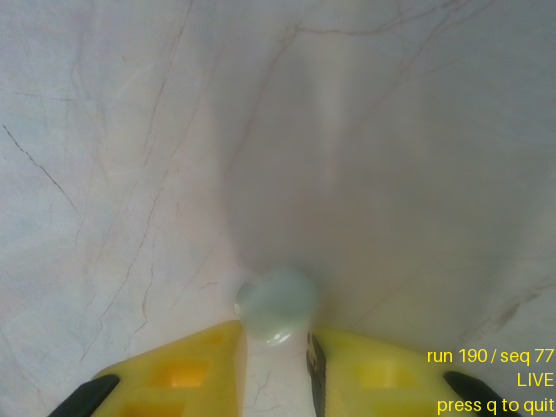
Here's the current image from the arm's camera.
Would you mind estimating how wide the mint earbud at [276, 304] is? 2.1 cm
